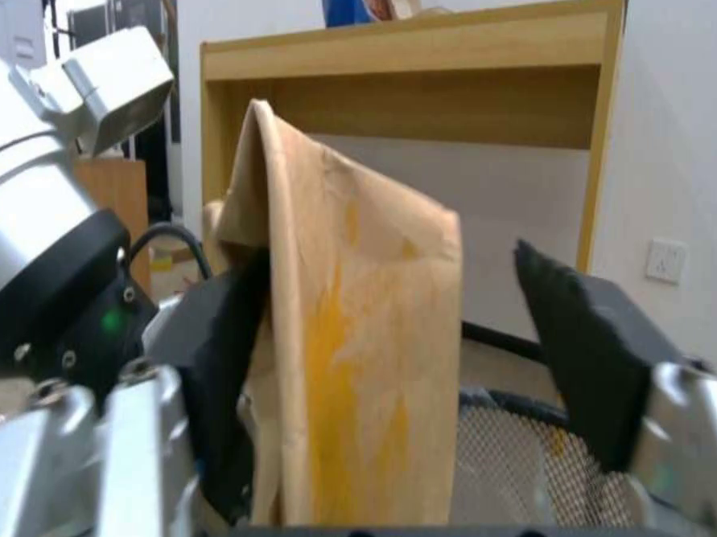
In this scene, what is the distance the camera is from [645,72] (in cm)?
107.9

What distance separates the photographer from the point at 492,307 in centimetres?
139.0

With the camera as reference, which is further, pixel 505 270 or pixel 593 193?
pixel 505 270

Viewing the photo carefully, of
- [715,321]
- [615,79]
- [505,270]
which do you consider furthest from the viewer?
[505,270]

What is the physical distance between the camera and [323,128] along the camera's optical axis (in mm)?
1646

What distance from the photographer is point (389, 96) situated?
55.83 inches

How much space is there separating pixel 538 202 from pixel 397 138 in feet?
1.81

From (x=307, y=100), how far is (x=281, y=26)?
0.41 meters

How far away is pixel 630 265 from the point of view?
1141 mm

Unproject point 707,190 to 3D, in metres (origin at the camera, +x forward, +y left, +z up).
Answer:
(1.034, -0.951, 0.160)

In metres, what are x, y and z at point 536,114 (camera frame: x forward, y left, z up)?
(1.151, -0.533, 0.345)

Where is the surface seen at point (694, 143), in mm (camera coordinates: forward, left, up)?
(1040, -918, 257)

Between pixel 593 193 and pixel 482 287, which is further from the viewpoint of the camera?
pixel 482 287

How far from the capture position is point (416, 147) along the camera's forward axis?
1486 millimetres

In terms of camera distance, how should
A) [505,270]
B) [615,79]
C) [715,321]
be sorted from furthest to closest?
[505,270]
[715,321]
[615,79]

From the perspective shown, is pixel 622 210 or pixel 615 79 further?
pixel 622 210

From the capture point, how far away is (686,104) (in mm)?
1039

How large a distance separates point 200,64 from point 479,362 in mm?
1291

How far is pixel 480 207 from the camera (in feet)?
4.54

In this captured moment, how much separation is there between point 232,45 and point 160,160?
186.3 cm

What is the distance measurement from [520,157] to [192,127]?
1.85m

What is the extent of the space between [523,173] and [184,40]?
6.449 feet

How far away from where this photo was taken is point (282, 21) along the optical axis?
1.85 metres
